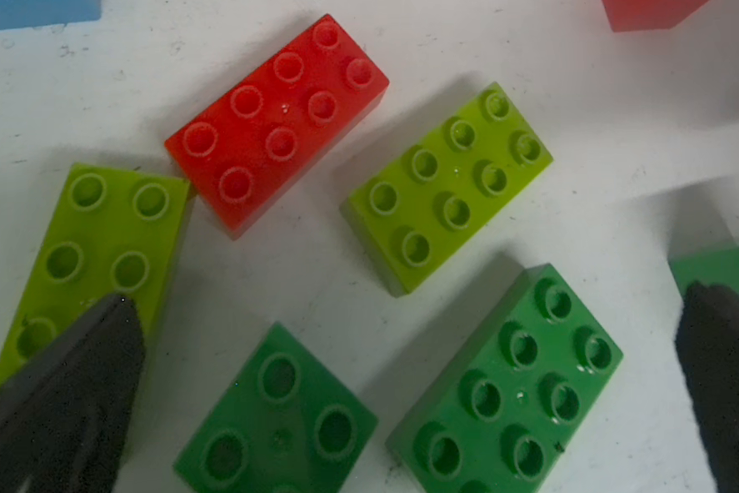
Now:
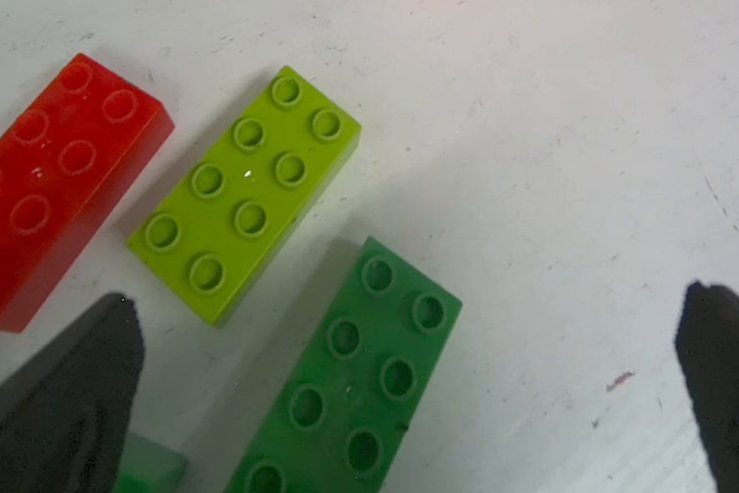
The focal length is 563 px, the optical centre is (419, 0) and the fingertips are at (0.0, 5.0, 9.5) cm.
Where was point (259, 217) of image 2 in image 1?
[462, 212]
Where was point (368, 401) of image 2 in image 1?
[537, 414]
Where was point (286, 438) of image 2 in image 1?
[466, 419]
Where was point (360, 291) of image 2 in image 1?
[539, 311]
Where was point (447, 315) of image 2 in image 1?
[613, 361]
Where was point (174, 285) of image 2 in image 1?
[387, 248]
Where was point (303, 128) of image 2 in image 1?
[507, 145]
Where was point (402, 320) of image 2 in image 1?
[574, 351]
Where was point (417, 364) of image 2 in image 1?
[582, 397]
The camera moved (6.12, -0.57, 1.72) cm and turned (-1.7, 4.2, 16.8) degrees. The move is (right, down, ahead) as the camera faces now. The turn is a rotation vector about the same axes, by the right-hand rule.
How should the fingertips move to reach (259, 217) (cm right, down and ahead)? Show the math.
In image 1: (462, 212)
Lens distortion: small
With the camera's turn undone = (462, 212) rotated by (1.7, -4.2, -16.8) degrees = (477, 177)
Shift in x = 477 − 259 = 218 px
Pixels from centre = 477 − 419 = 58 px
Depth = (focal length × move right − pixels from centre × move ahead) / shift = (563 × 6.12 − 58 × 1.72) / 218 = (3445.56 − 99.76) / 218 = 3345.8 / 218 = 15.3 cm
Right of the camera ≈ -4.4 cm
Down from the camera ≈ 5.6 cm
Offset = (right, down, depth) − fingertips = (-4.4, 5.6, 15.3) − (0.0, 5.0, 9.5) = (-4.4, 0.6, 5.8) cm
Is that point where the fingertips would close? no
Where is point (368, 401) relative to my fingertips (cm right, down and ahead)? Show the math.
In image 1: (537, 414)
Lens distortion: small
With the camera's turn undone = (537, 414) rotated by (1.7, -4.2, -16.8) degrees = (600, 338)
Shift in x = 600 − 368 = 232 px
Pixels from centre = 600 − 419 = 181 px
Depth = (focal length × move right − pixels from centre × move ahead) / shift = (563 × 6.12 − 181 × 1.72) / 232 = (3445.56 − 311.32) / 232 = 3134.24 / 232 = 13.5 cm
Right of the camera ≈ -1.2 cm
Down from the camera ≈ 9.0 cm
Offset = (right, down, depth) − fingertips = (-1.2, 9.0, 13.5) − (0.0, 5.0, 9.5) = (-1.2, 4.0, 4.0) cm
Is that point where the fingertips would close? no
